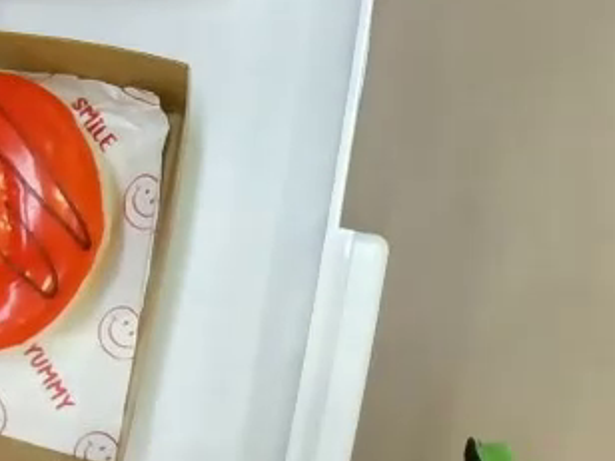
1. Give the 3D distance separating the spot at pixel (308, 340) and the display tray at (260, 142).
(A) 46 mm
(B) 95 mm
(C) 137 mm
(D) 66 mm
D
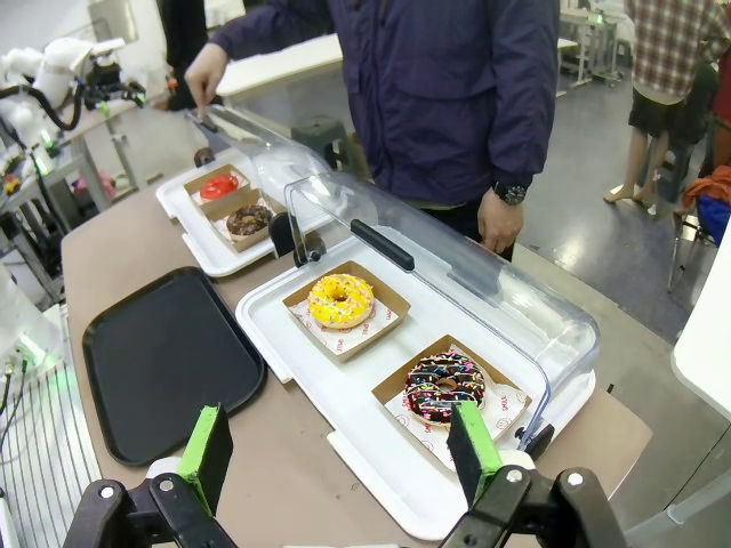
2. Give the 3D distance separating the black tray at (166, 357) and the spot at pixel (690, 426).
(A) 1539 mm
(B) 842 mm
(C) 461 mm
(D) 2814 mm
A
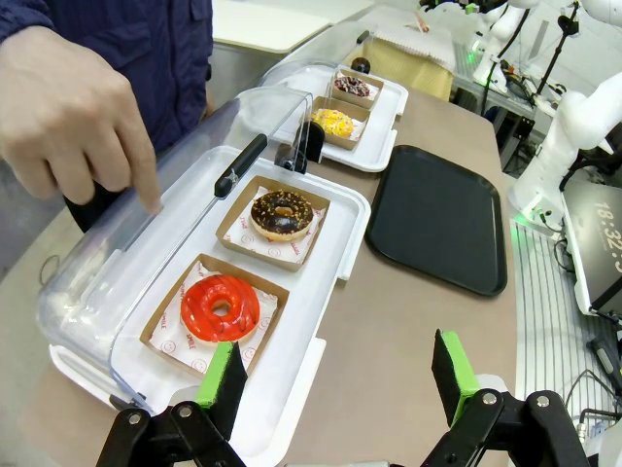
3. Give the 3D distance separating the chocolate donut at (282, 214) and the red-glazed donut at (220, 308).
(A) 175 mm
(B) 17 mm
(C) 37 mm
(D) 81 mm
A
